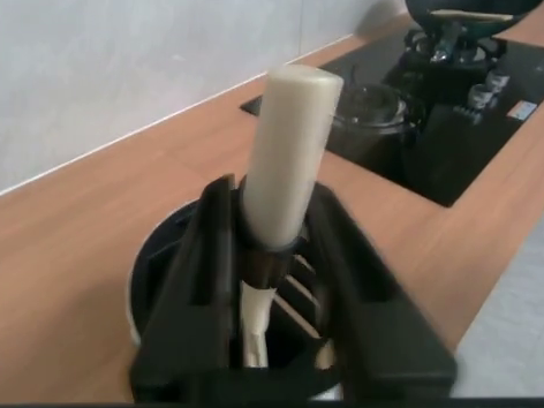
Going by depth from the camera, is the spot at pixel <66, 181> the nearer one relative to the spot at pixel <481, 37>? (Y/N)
Y.
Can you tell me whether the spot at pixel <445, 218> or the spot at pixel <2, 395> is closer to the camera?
Pretty sure it's the spot at pixel <2, 395>.
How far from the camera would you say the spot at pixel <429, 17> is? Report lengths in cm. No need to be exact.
I'd say 83 cm.
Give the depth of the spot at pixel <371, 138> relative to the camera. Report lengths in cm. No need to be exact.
Depth: 67 cm.
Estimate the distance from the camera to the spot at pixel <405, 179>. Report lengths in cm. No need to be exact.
Roughly 59 cm.
